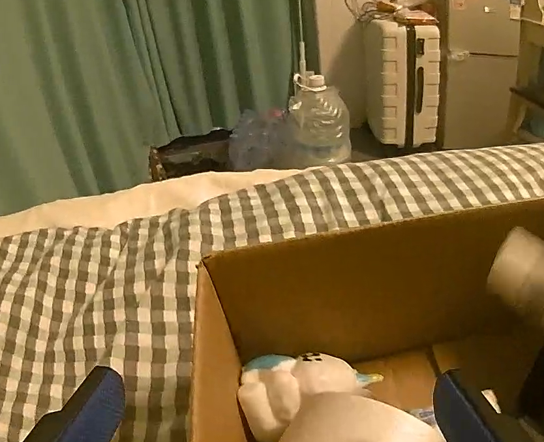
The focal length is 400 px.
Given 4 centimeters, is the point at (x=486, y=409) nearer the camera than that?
no
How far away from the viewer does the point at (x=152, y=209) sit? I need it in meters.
0.510 meters
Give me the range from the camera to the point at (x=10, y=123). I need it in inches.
34.5 inches
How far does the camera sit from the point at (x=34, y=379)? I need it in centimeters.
24.2 centimeters
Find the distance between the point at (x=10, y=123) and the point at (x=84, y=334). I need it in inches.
34.8 inches
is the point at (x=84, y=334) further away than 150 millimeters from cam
yes
